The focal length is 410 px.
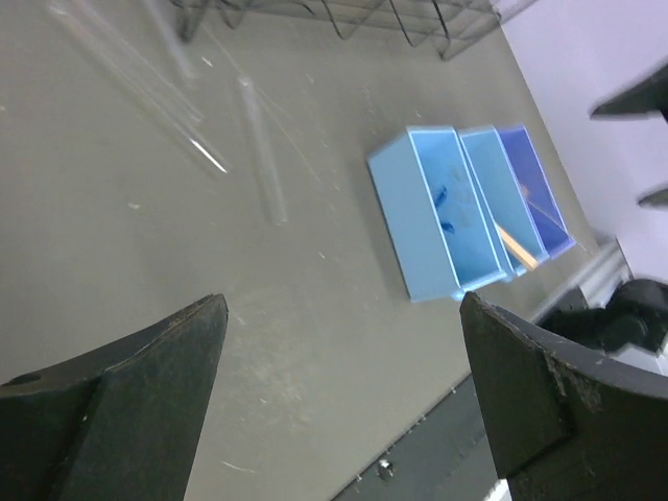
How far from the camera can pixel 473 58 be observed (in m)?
0.645

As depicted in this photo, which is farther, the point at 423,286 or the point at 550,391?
the point at 423,286

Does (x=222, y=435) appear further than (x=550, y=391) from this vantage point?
Yes

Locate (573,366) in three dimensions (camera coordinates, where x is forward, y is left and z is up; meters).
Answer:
(0.079, -0.046, -0.023)

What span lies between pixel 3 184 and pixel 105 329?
0.116m

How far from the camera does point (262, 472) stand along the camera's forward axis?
1.039ft

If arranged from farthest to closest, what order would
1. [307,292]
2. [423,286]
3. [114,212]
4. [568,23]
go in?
[568,23] > [423,286] > [307,292] > [114,212]

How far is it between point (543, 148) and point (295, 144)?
0.499 meters

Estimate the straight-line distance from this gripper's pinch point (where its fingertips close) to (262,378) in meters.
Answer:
0.214

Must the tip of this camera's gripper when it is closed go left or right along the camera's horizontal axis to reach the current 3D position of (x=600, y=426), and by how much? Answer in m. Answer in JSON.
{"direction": "right", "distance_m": 0.043}

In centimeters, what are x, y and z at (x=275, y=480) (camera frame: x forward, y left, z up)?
(32.0, 5.1, -18.2)

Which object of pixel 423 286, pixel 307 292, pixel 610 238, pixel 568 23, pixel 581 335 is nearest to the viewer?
pixel 307 292

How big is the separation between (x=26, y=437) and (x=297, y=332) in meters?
0.308

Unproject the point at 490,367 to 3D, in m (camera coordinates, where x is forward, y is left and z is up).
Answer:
(0.119, -0.044, -0.034)

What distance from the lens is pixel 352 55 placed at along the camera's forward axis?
48.7cm

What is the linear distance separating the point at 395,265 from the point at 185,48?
0.961ft

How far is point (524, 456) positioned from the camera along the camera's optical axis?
9.7 cm

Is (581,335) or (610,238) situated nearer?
(581,335)

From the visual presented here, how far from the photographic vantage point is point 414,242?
42.3cm

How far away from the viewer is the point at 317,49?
458 mm

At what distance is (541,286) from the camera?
59.5cm

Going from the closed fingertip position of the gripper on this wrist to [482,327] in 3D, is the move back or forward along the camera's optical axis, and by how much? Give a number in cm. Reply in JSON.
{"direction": "back", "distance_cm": 2.4}

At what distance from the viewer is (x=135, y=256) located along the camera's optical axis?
30.2 cm

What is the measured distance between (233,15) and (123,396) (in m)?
0.422

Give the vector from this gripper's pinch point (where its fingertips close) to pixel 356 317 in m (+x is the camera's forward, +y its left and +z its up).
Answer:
(0.251, -0.016, -0.046)

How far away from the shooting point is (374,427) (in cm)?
38.3

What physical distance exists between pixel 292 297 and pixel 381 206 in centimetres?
15.5
